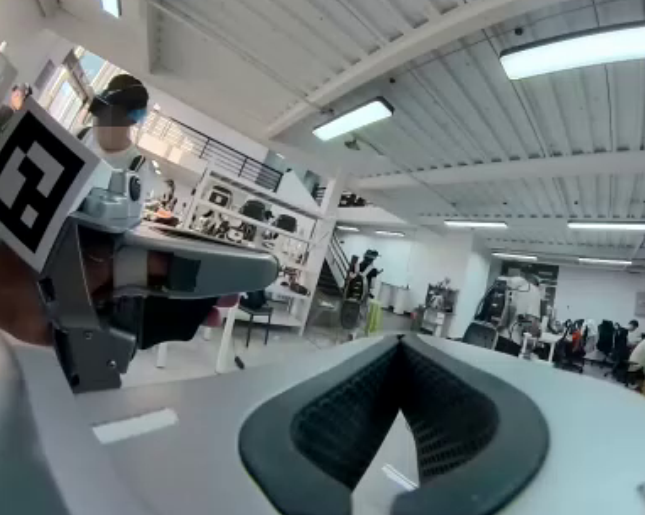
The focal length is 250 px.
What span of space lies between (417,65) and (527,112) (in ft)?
3.67

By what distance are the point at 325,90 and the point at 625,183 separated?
383.0 centimetres

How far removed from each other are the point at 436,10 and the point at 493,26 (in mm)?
412

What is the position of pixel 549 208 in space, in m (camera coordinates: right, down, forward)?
(3.721, -0.698, 3.081)

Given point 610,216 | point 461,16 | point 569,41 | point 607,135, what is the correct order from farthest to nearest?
point 610,216, point 607,135, point 461,16, point 569,41

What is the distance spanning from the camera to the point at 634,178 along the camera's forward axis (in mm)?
1428

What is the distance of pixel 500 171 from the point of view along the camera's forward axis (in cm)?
245.6

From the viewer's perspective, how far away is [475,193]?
3684mm

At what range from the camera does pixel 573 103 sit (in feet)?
3.84

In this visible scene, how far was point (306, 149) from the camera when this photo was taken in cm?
437.7

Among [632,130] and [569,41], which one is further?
[632,130]

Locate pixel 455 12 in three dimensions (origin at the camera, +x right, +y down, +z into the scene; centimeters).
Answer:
(71.9, -150.7, 97.6)

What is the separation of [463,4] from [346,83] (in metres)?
1.21

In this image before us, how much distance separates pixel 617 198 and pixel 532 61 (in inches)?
123.34

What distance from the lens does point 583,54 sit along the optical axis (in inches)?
22.43

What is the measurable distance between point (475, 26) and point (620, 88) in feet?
4.35

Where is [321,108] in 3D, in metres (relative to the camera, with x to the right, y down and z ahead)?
(-0.080, -1.618, 2.560)

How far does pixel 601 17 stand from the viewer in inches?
18.08

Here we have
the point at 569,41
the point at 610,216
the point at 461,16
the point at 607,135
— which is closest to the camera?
the point at 569,41

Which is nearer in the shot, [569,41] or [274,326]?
[569,41]

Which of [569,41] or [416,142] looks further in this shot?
[416,142]

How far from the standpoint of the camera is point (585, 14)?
520 millimetres

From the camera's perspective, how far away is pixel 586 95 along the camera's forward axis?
1.01m
